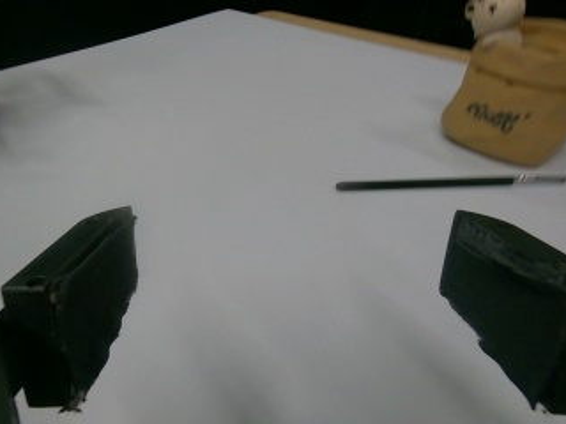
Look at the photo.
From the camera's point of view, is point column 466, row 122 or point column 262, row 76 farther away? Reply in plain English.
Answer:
Point column 262, row 76 is the farther one.
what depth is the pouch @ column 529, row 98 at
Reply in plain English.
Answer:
The camera is 9.9 inches from the pouch @ column 529, row 98.
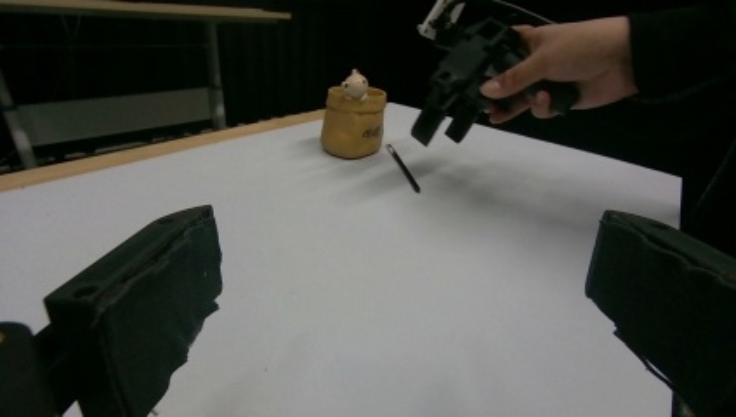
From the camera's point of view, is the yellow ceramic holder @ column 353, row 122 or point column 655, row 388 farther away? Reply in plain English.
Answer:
The yellow ceramic holder @ column 353, row 122 is the farther one.
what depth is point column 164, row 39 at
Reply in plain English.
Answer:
The camera is 69.8 inches from point column 164, row 39.
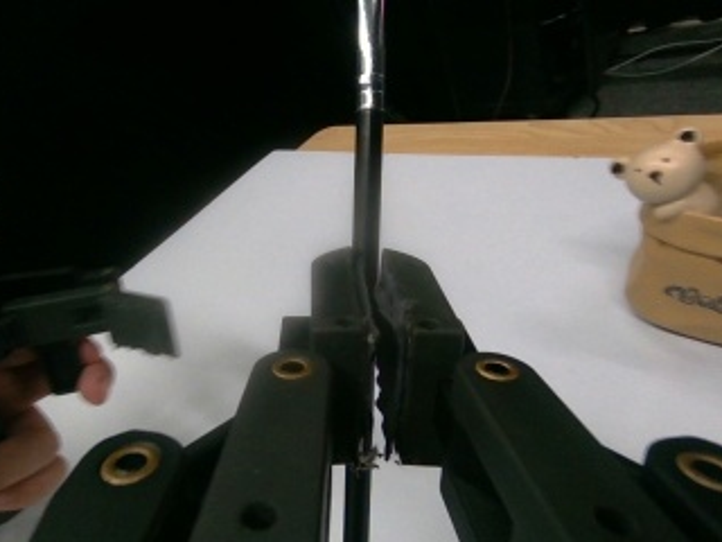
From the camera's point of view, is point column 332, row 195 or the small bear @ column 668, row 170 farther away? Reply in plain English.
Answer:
Point column 332, row 195 is the farther one.
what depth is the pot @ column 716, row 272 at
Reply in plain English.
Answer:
The camera is 8.8 inches from the pot @ column 716, row 272.
